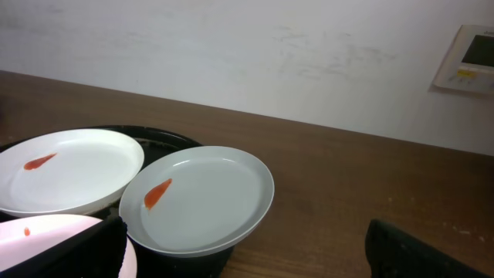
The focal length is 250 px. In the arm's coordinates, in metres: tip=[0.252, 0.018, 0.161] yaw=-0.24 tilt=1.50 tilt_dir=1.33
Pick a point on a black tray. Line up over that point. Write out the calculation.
Black tray: pixel (160, 142)
Going straight down, the gripper lands: below the image
Offset right in the image ≈ -0.136 m
Offset up in the image ≈ 0.320 m
Image right, in the arm's axes = (cos(yaw), sin(yaw)) = (cos(-0.24), sin(-0.24)) = (0.971, -0.238)
Image up, in the arm's axes = (-sin(yaw), cos(yaw)) = (0.238, 0.971)
Move = offset right × image right + offset up × image up = -0.136 × (0.971, -0.238) + 0.320 × (0.238, 0.971) = (-0.056, 0.343) m
Goal = tip + move = (0.252, 0.018) + (-0.056, 0.343) = (0.196, 0.361) m
Distance to move = √((-0.056)² + 0.343²) = 0.348 m
Lined up already (within 0.02 m)? 0.348 ≥ 0.02, so no
